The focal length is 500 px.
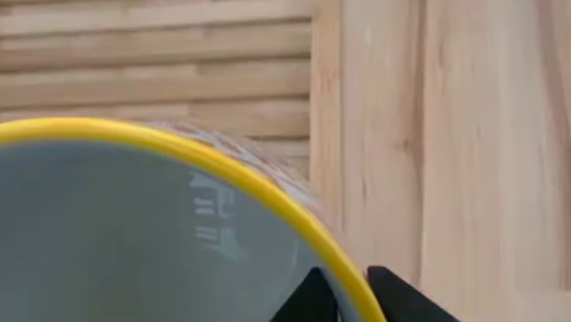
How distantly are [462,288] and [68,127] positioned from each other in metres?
0.22

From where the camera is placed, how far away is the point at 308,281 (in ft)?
0.31

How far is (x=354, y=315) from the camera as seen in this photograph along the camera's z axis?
72mm

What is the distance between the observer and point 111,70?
329 mm

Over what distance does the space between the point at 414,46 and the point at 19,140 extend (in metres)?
0.26

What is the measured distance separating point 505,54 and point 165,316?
25.4cm

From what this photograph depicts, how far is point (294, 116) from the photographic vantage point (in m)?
0.29

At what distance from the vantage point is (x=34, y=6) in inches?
14.11

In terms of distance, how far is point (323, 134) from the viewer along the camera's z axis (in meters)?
0.27

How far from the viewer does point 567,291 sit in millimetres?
237

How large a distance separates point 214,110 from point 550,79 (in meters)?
0.20

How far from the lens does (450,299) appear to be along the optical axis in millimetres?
244

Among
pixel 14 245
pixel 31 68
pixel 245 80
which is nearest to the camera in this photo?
pixel 14 245

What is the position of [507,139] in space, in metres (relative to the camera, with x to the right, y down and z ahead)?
(0.123, -0.012, 0.272)

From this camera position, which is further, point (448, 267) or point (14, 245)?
point (448, 267)

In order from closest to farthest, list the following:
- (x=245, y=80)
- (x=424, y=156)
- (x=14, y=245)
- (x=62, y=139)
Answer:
(x=62, y=139) < (x=14, y=245) < (x=424, y=156) < (x=245, y=80)

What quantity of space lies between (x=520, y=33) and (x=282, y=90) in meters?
0.15

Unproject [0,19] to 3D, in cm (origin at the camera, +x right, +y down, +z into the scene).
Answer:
(-19.5, -9.6, 35.7)

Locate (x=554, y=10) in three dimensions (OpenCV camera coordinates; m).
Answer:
(0.162, -0.090, 0.299)

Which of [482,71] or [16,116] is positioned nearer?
[482,71]

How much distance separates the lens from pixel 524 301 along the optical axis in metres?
0.24

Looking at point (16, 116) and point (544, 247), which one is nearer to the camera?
point (544, 247)

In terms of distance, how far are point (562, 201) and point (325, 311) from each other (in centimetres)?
22.3
